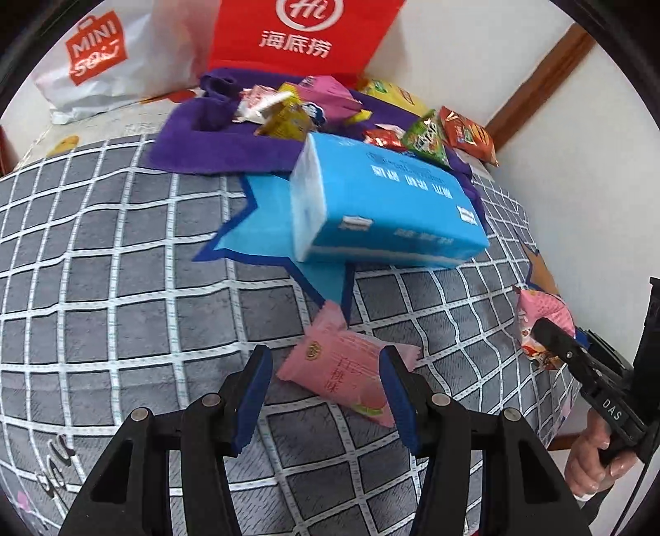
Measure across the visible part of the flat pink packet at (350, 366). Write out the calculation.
Real span ≈ 4.3 cm
Edges: (333, 403), (365, 334)
Span in the image = √((365 - 333)² + (403 - 334)²) = 76 px
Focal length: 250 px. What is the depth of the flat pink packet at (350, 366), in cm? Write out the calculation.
Depth = focal length · real span / span in the image = 250 · 4.3 / 76 = 14.1 cm
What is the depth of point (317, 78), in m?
0.207
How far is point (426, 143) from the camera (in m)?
0.264
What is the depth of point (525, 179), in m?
0.469
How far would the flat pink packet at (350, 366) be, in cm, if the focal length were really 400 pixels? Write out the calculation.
Depth = focal length · real span / span in the image = 400 · 4.3 / 76 = 22.6 cm
